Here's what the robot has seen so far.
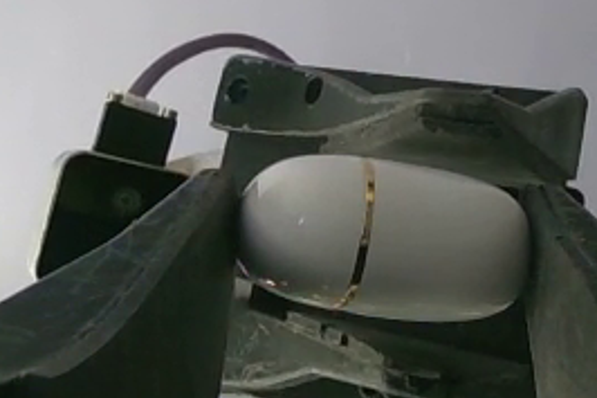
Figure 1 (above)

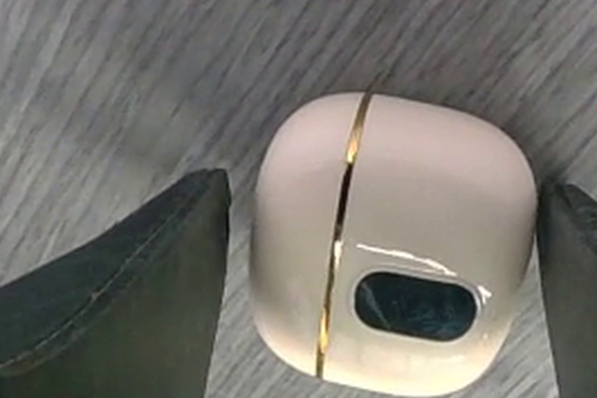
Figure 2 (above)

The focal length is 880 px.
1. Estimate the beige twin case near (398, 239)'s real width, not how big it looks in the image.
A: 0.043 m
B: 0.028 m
A: 0.043 m
